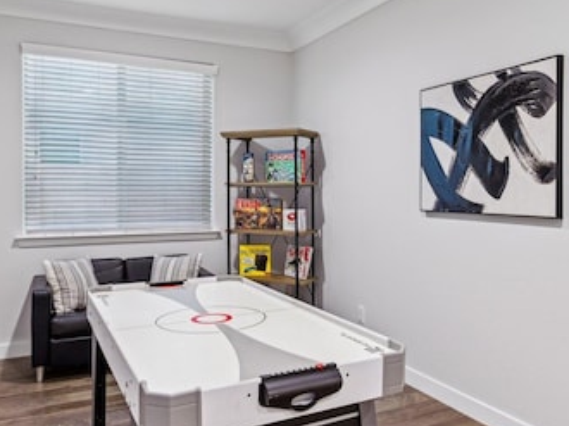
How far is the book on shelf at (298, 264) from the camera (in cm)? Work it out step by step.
Edge pixels: (302, 245), (302, 279)
True size ≈ 27.5 cm
Size in the image = 279 - 245 = 34 px
Focal length ≈ 550 px
Distance = focal length · true size / size in the image = 550 · 27.5 / 34 = 444.9 cm
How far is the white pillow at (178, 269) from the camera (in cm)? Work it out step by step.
Edge pixels: (150, 270), (200, 267)
True size ≈ 38.3 cm
Size in the image = √((200 - 150)² + (270 - 267)²) = 50 px
Distance = focal length · true size / size in the image = 550 · 38.3 / 50 = 421.3 cm
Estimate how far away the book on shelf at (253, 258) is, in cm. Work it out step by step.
Edge pixels: (254, 243), (254, 277)
True size ≈ 28.4 cm
Size in the image = 277 - 243 = 34 px
Distance = focal length · true size / size in the image = 550 · 28.4 / 34 = 459.4 cm
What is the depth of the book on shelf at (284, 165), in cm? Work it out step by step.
Edge pixels: (265, 165), (307, 165)
True size ≈ 35.3 cm
Size in the image = 307 - 265 = 42 px
Distance = focal length · true size / size in the image = 550 · 35.3 / 42 = 462.3 cm
